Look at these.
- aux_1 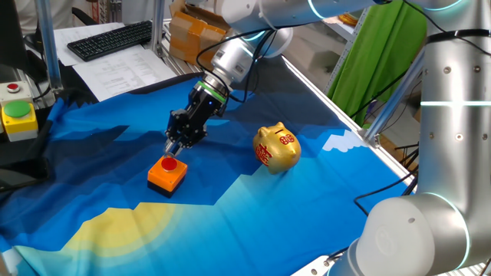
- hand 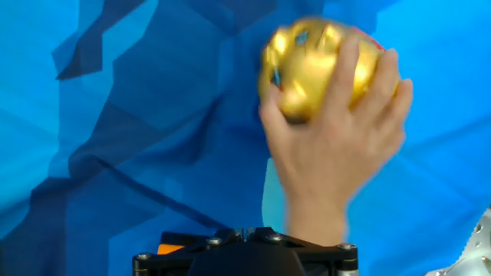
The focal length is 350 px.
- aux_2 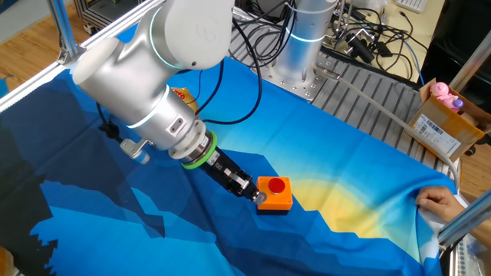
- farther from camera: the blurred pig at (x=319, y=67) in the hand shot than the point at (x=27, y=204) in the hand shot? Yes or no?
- No.
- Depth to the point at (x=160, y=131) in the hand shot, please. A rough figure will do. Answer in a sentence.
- Relative to the camera, the point at (x=160, y=131) in the hand shot sits at a depth of 44 cm.
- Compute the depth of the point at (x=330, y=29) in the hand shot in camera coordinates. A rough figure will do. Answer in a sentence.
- From where the picture was taken, the point at (x=330, y=29) in the hand shot is about 32 cm away.
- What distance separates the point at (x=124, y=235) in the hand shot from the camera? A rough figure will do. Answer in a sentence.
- From the look of it, the point at (x=124, y=235) in the hand shot is 47 cm from the camera.
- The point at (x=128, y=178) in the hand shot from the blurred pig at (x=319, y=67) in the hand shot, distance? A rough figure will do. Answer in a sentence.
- The distance of the point at (x=128, y=178) in the hand shot from the blurred pig at (x=319, y=67) in the hand shot is about 28 cm.
